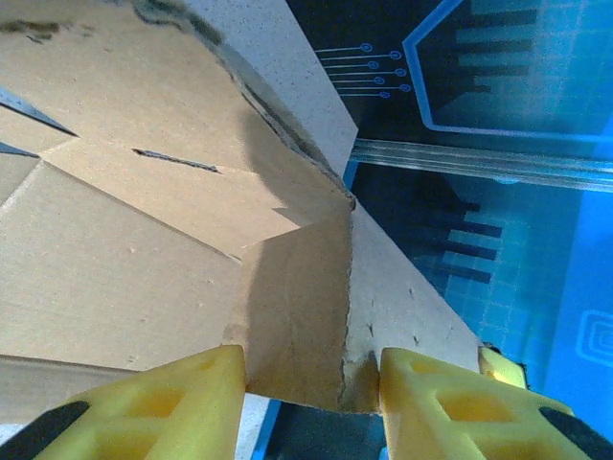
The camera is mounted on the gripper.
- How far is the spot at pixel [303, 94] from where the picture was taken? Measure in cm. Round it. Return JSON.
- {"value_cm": 57}
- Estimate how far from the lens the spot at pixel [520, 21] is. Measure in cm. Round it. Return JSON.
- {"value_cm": 42}
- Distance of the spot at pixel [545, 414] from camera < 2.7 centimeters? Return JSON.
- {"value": false}
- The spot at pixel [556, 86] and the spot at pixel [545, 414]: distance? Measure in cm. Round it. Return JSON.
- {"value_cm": 56}
